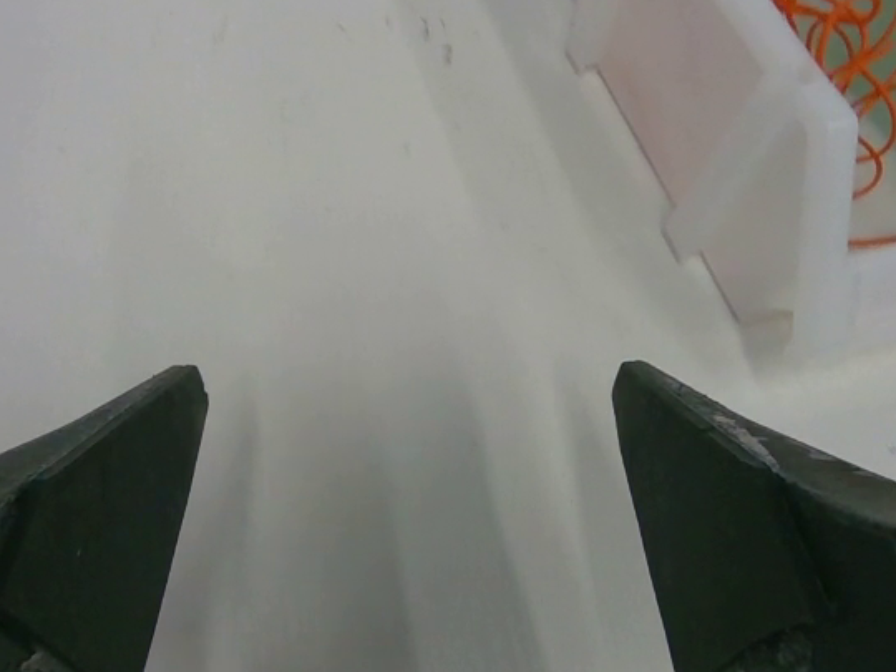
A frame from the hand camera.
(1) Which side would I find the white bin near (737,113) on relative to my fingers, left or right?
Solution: Right.
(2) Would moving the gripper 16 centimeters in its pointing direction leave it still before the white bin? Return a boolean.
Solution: False
